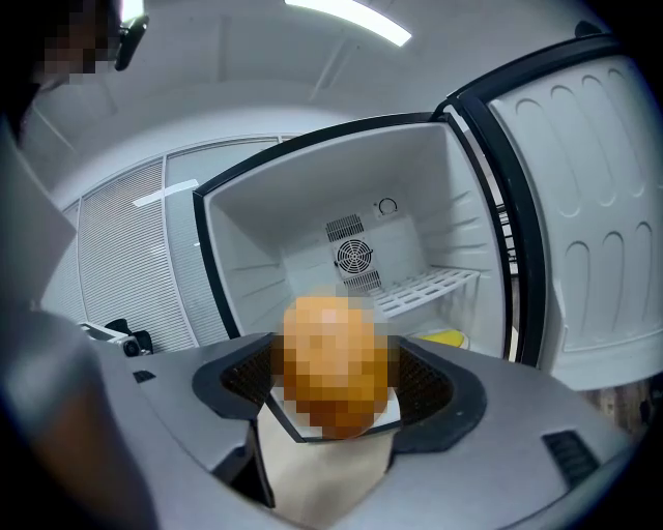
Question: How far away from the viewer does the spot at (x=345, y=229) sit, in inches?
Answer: 14.7 in.

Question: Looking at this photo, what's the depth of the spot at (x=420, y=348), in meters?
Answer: 0.065 m.

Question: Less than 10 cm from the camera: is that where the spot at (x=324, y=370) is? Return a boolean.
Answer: True

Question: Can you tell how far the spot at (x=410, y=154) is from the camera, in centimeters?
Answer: 22.4 cm.

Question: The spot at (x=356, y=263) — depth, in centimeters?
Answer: 36.3 cm.

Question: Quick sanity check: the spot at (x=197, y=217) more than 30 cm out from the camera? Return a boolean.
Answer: False

